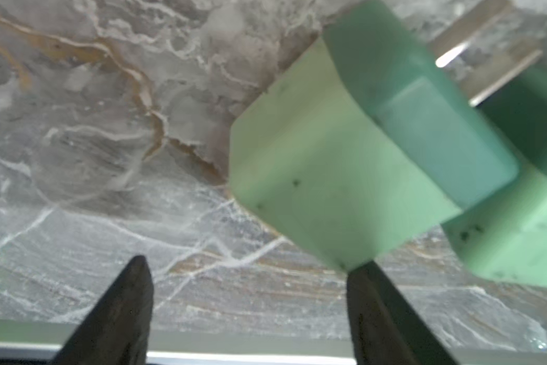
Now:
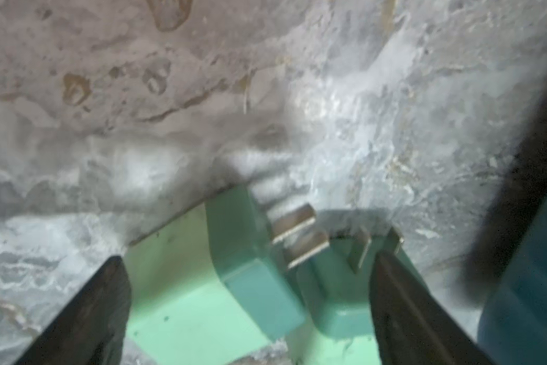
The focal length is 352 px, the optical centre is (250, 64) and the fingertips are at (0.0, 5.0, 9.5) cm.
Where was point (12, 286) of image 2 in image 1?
[143, 41]
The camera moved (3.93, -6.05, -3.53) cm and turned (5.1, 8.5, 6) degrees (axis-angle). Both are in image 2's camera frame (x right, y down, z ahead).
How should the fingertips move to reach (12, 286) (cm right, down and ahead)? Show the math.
In image 1: (143, 41)
Lens distortion: small
With the camera's turn undone = (143, 41) rotated by (-5.1, -8.5, -6) degrees = (83, 87)
Disparity in y = 87 - 286 = -199 px
Pixels from centre = 87 - 64 = 23 px
Depth = (focal length * move down - pixels from centre * move ahead) / disparity = (352 * (-6.05) - 23 * (-3.53)) / (-199) = (-2129.6 - (-81.19)) / (-199) = -2048.41 / (-199) = 10.3 cm
Right of the camera: about -7.0 cm
Down from the camera: about 6.1 cm
From the fingertips = (right, down, depth) - fingertips = (-7.0, 6.1, 10.3) - (0.0, 5.0, 9.5) = (-7.0, 1.1, 0.8) cm
If I closed now, would that point be between the fingertips? no
